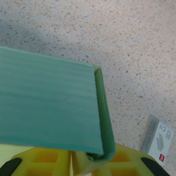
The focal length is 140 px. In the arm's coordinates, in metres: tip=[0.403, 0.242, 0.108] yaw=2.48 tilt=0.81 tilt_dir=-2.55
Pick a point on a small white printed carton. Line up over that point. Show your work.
Small white printed carton: pixel (158, 141)
Going straight down, the gripper lands at: (57, 138)
Offset right in the picture ~ 0.143 m
Offset up in the picture ~ -0.006 m
Picture right, in the arm's axes = (cos(yaw), sin(yaw)) = (cos(2.48), sin(2.48)) = (-0.789, 0.614)
Picture up, in the arm's axes = (-sin(yaw), cos(yaw)) = (-0.614, -0.789)
Move = offset right * picture right + offset up * picture up = 0.143 * (-0.789, 0.614) + (-0.006) * (-0.614, -0.789) = (-0.109, 0.093) m
Goal = tip + move = (0.403, 0.242) + (-0.109, 0.093) = (0.294, 0.335) m
Length of the move = sqrt((-0.109)**2 + 0.093**2) = 0.143 m
Lined up already (within 0.02 m)? 0.143 >= 0.02, so no
